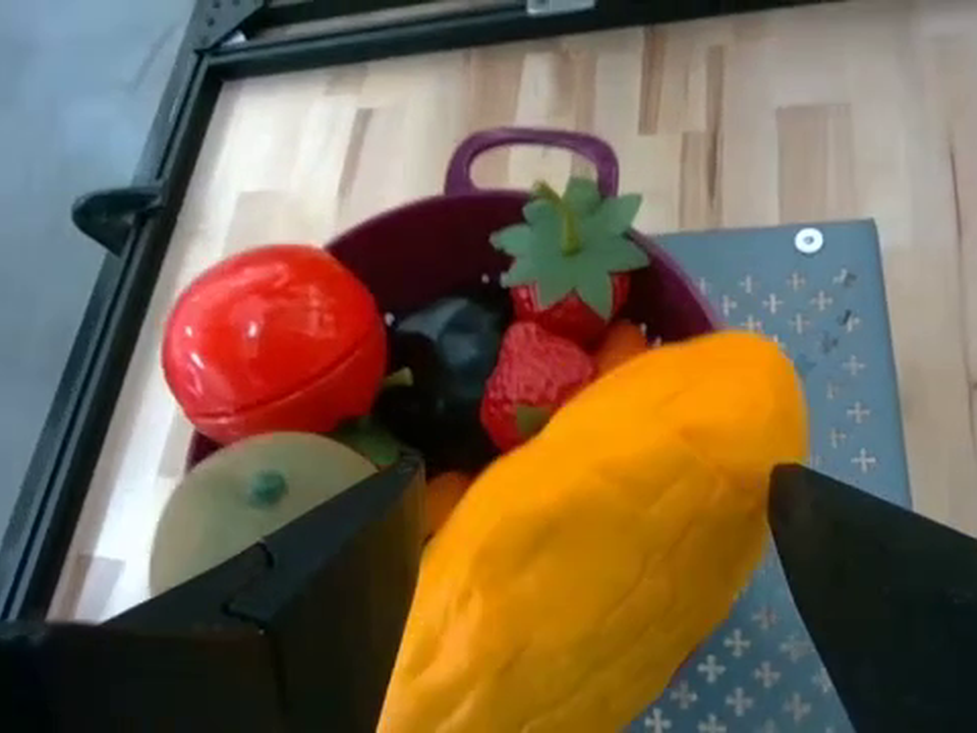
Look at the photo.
1. If the brown-green oval fruit at 259,508 and the long orange fruit at 593,540 swapped places, on which side of the brown-green oval fruit at 259,508 would the long orange fruit at 593,540 then be in the image, left or right?
left
2. If you flipped this picture across its horizontal axis, on which side of the red tomato-like ball would the long orange fruit at 593,540 be: left or right?
right
3. Pushing the red tomato-like ball from its right side in the image, would it travel toward the middle or the edge of the photo?
the edge
4. Relative to the brown-green oval fruit at 259,508, is steering to the right a move away from or toward it?
away from
